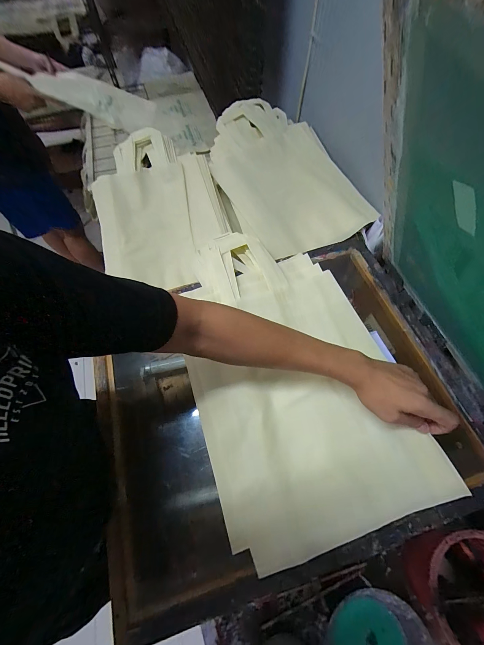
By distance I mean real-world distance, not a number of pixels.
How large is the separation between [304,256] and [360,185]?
2.158ft

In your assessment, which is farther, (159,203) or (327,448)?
(159,203)

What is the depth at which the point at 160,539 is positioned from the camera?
43.3 cm

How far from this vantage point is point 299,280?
529 millimetres

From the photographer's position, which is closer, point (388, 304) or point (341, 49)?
point (388, 304)

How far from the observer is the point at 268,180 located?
0.793m

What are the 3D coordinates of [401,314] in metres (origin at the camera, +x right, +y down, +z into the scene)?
(0.307, -0.015, 0.511)

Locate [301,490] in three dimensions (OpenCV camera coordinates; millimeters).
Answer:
(85, 239, 376)

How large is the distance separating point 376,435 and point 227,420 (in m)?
0.224

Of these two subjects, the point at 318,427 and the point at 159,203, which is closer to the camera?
the point at 318,427

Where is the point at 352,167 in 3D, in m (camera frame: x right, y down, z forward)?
(0.409, -0.575, 0.979)

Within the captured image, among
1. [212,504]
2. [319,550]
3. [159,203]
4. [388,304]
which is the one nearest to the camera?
[319,550]

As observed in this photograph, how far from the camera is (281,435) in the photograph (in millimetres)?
413

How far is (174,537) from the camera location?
43.8 cm

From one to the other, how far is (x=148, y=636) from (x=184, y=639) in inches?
43.61

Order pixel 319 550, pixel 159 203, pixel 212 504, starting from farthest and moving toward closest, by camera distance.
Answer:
1. pixel 159 203
2. pixel 212 504
3. pixel 319 550

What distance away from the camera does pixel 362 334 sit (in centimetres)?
47.1

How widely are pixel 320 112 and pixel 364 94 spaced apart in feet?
0.483

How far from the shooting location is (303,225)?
76.4 cm

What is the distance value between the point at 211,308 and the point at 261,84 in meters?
1.123

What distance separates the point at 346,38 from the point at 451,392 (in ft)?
3.148

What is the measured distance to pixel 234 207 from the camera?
758 mm

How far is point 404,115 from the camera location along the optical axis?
228 mm
